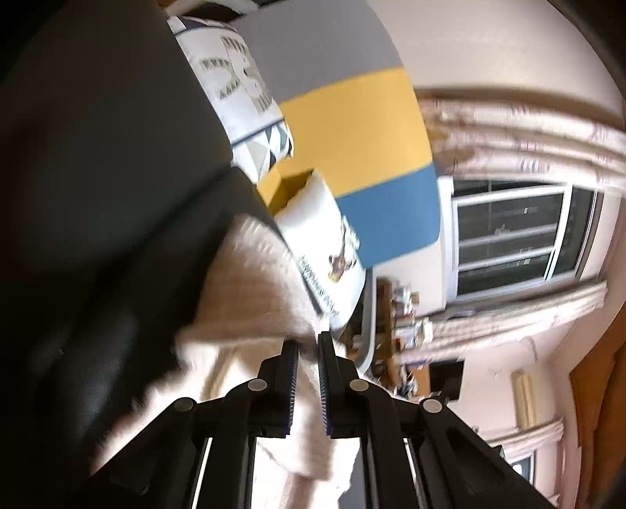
* **point 388,280 camera range:** 56 inches
* **point 168,196 z distance from camera:** 7 inches
* **farther-by point 365,190 vs point 130,394:** 27 inches
* **point 207,173 camera distance:** 8 inches
* **deeper of point 218,420 and point 337,381:** point 337,381
* **point 337,381 to point 365,190 straight line:** 32 inches
* **distance from point 168,196 to point 218,420:** 7 inches
